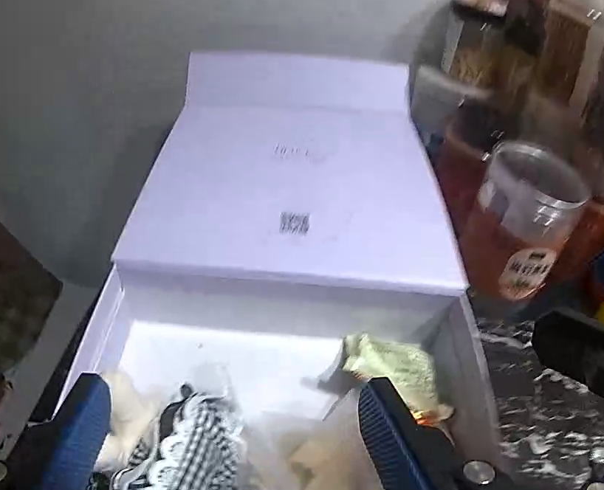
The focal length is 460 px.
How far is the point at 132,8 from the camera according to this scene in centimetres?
44.1

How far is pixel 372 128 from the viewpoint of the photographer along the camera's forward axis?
40.6 centimetres

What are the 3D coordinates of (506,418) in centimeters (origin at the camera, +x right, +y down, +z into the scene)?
(14.4, 11.4, 27.1)

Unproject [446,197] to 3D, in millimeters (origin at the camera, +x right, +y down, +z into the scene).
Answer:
(129, -42, 388)

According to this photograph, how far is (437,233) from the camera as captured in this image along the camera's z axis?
306 millimetres

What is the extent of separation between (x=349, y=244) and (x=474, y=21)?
0.263 metres

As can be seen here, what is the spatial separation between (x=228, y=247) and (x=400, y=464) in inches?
8.14

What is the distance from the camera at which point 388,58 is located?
0.455 meters

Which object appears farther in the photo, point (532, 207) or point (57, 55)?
point (57, 55)

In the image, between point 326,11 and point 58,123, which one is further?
point 58,123

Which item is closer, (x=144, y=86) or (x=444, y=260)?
(x=444, y=260)

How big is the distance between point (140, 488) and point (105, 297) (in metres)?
0.130

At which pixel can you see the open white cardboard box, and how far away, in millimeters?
[85,354], 217 millimeters

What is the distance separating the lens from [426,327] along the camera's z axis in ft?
0.959

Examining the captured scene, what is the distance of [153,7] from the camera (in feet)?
1.440

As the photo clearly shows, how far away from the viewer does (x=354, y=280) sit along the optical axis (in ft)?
0.881

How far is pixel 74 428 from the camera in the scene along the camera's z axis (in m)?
0.082

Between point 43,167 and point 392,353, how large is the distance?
0.590 meters
